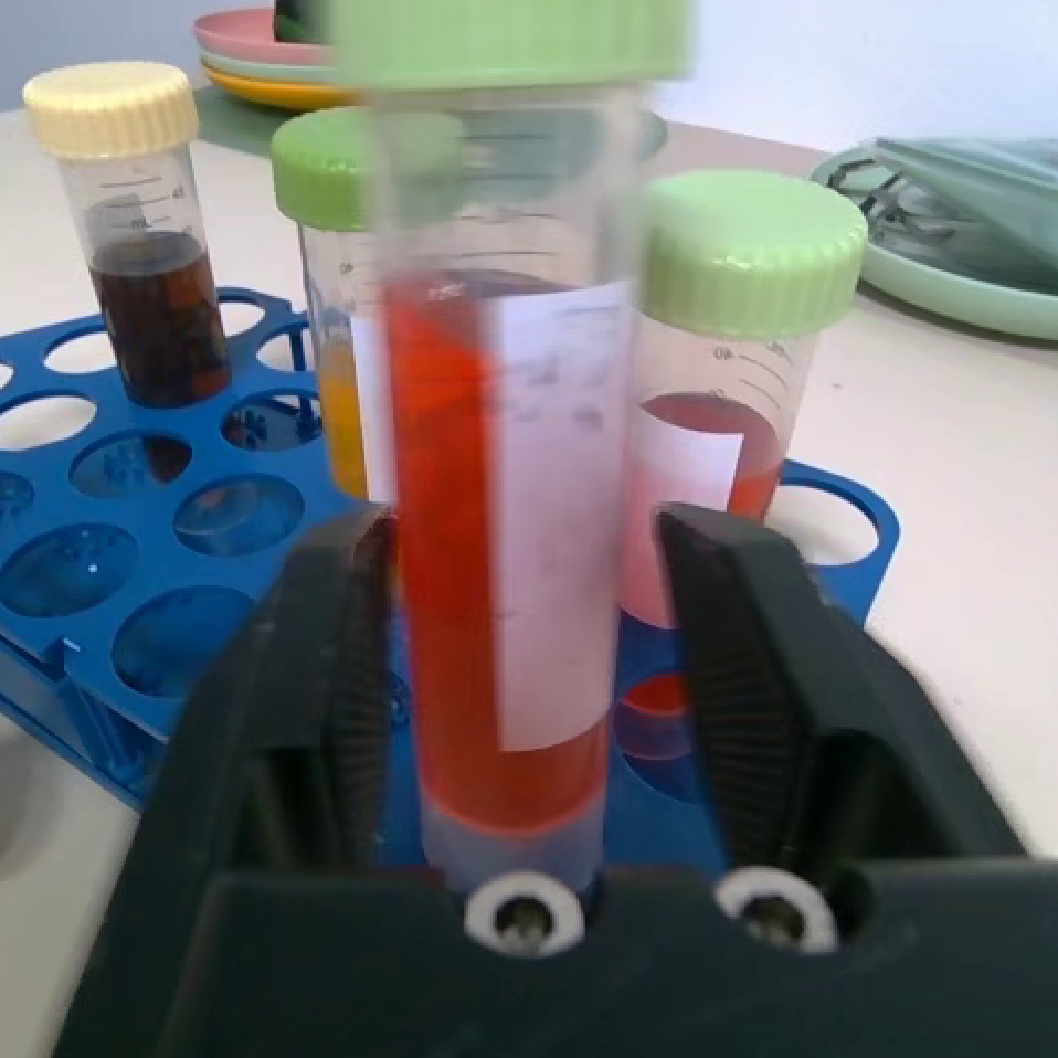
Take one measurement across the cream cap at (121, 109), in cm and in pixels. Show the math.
Actual size ≈ 3.4 cm
Opposite edges: (30, 114), (196, 106)
Size in the image = √((196 - 30)² + (114 - 106)²) = 166 px
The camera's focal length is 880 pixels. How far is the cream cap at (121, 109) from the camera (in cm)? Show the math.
Depth = focal length × actual size / size in the image = 880 × 3.4 / 166 = 18.0 cm
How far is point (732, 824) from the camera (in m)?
0.090
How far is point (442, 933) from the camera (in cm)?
5.5
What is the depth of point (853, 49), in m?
0.466
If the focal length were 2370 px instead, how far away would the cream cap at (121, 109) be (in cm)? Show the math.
Depth = focal length × actual size / size in the image = 2370 × 3.4 / 166 = 48.5 cm
